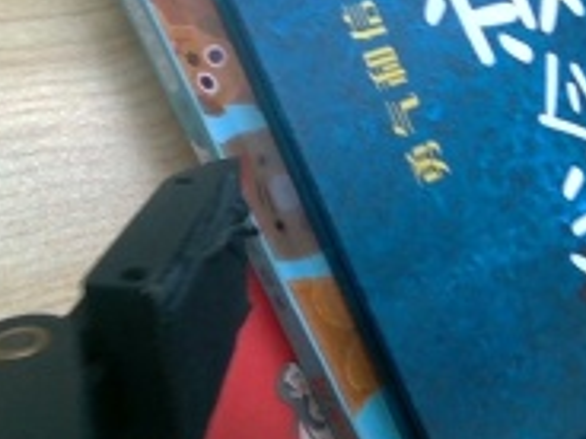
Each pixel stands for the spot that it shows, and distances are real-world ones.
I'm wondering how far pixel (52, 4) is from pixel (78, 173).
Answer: Best guess: 0.03 m.
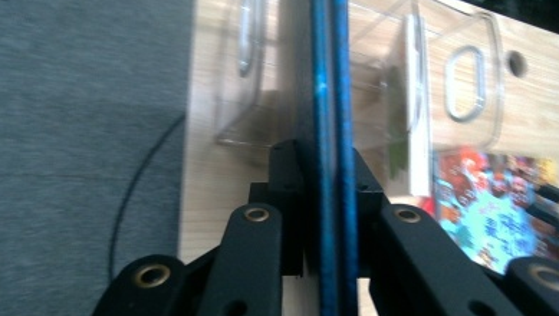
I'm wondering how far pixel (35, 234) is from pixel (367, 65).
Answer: Best guess: 0.90 m.
